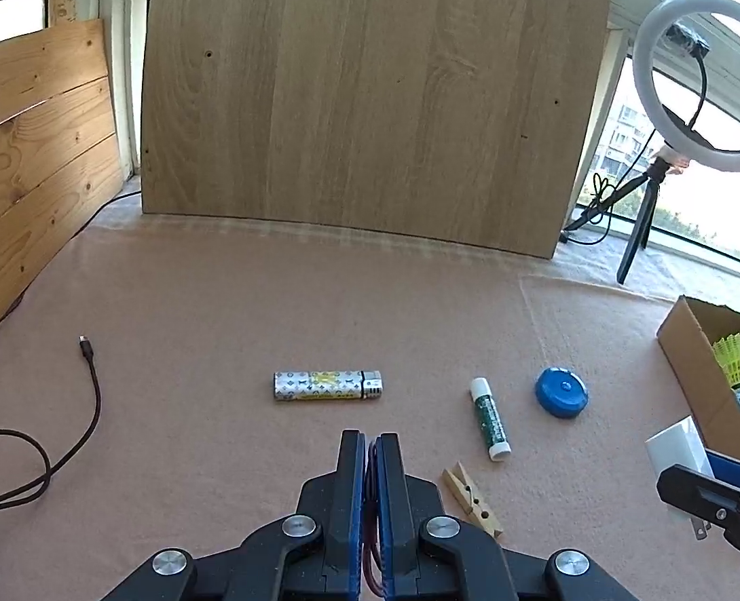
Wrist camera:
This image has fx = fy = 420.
Is the distance from the camera to the spot at 590,532 smaller than the distance from the camera to the spot at 333,342?
Answer: Yes.
Is the distance from the camera to the spot at 669,376 smaller than the distance from the camera to the spot at 589,296?
Answer: Yes.
Is the distance from the camera to the spot at 703,294 smaller than the distance from the camera to the spot at 674,321?
Answer: No.
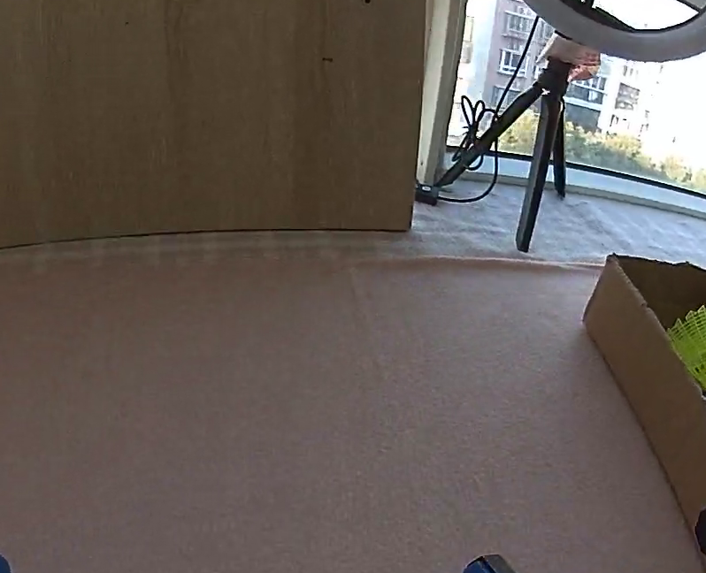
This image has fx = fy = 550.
Is the distance from the camera to the spot at 670,172 smaller than the distance from the camera to the spot at 271,85?
Answer: No.
Is the distance from the camera to the spot at 210,313 smaller than the distance from the camera to the spot at 443,70?
Answer: Yes.
Is the distance from the camera to the spot at 128,48 smaller than the distance from the camera to the spot at 661,181?
Answer: Yes.
